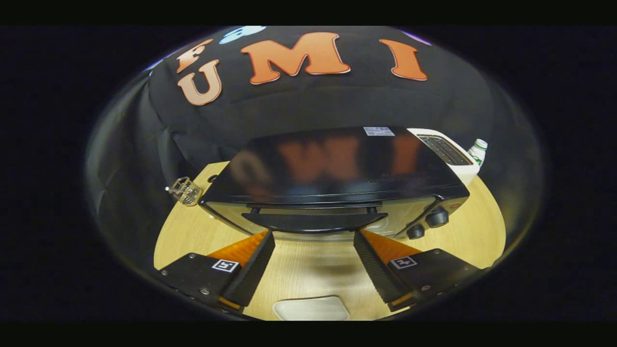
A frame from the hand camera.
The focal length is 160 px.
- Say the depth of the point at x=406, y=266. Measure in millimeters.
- 66 millimeters.
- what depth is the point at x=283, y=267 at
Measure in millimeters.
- 279 millimeters.
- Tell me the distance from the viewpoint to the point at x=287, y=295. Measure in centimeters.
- 22.9 centimeters.
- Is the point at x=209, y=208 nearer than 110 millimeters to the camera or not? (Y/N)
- N.
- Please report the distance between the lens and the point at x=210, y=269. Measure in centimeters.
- 6.2 centimeters.
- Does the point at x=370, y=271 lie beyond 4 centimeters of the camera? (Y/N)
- Y.
